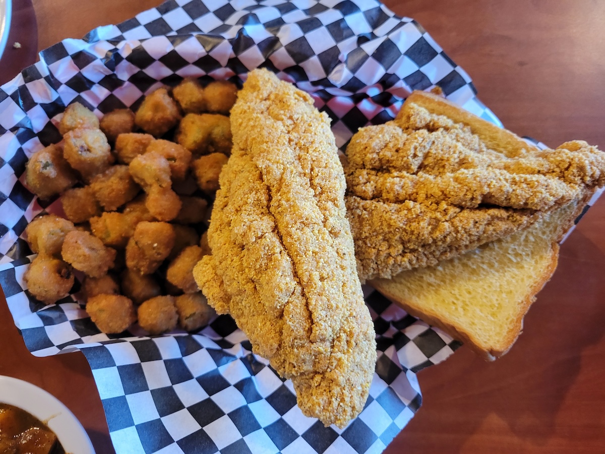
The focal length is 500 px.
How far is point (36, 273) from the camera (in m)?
0.288
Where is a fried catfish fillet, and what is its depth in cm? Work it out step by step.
Position in the image: (290, 251)
Edge pixels: (254, 72), (326, 423)
Apparent span = √((326 - 254)² + (423 - 72)²) = 358 px
True span ≈ 17.9 cm
Depth = focal length · true span / apparent span = 500 · 17.9 / 358 = 25.0 cm
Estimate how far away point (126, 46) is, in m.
0.309
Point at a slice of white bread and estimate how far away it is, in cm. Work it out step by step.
Position in the image: (484, 285)
Edge pixels: (419, 318), (586, 200)
Apparent span = √((586 - 419)² + (318 - 200)²) = 204 px
True span ≈ 12.5 cm
Depth = focal length · true span / apparent span = 500 · 12.5 / 204 = 30.6 cm
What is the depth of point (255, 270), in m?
0.246
